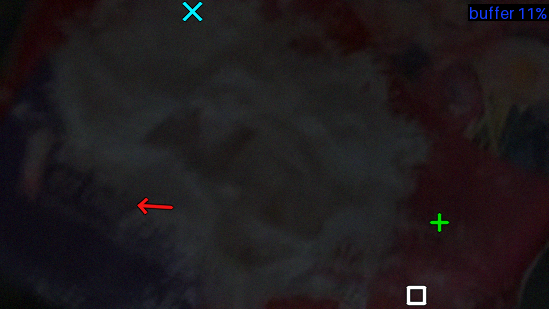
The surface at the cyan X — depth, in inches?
5.8 inches

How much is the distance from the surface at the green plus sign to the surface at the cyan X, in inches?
2.7 inches

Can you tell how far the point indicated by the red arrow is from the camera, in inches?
5.9 inches

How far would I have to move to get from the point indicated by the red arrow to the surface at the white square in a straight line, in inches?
2.4 inches

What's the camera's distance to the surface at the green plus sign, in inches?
5.3 inches

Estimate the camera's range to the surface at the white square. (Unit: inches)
5.4 inches

